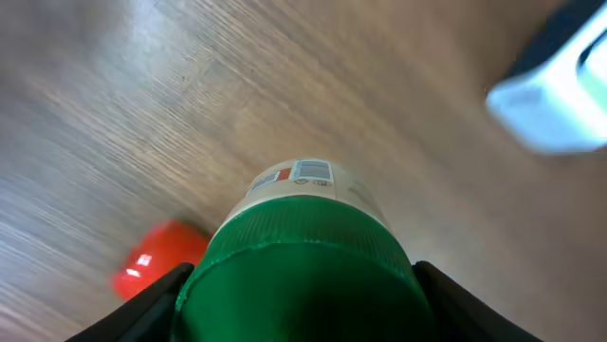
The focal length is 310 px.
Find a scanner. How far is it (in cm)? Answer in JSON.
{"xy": [561, 90], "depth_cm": 22.8}
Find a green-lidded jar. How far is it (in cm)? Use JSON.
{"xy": [303, 275], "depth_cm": 7.2}
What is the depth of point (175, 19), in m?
0.224
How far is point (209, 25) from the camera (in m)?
0.229
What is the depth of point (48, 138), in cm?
21.5
